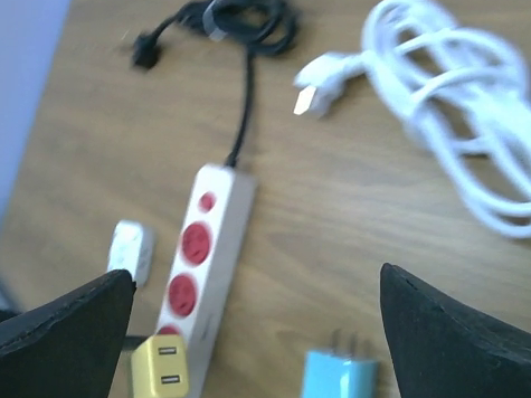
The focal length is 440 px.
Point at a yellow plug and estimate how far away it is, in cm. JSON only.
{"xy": [160, 371], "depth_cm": 27.7}
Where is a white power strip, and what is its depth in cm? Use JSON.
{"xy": [221, 193], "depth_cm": 35.9}
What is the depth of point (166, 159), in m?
0.469
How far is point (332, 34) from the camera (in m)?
0.351
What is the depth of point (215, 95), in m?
0.434
